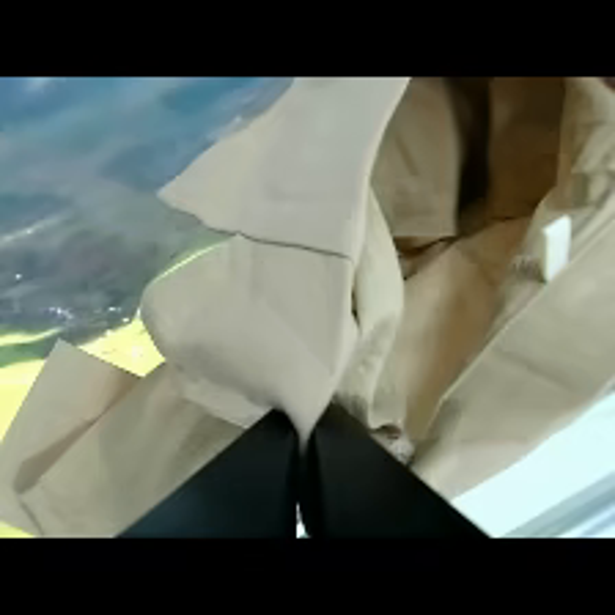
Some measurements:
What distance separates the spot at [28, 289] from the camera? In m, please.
0.389 m
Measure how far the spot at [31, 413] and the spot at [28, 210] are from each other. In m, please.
0.124 m
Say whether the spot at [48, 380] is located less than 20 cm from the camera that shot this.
nope
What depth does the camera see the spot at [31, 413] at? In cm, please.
40.6 cm
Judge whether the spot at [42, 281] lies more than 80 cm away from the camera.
nope
